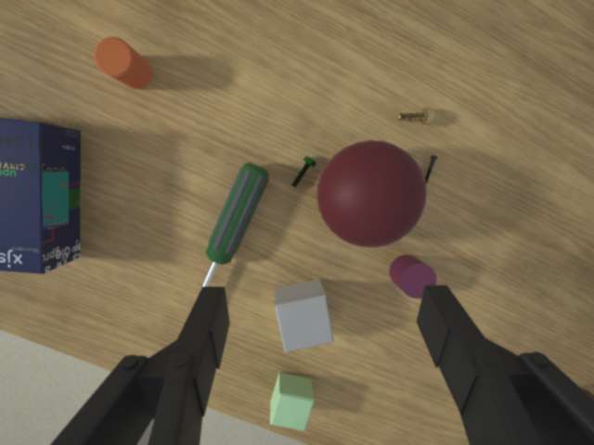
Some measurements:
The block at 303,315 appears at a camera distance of 21.7 centimetres.
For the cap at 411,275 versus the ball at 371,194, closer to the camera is the ball.
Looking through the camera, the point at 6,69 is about 21.3 centimetres away.
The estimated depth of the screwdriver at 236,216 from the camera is 21.8 centimetres.
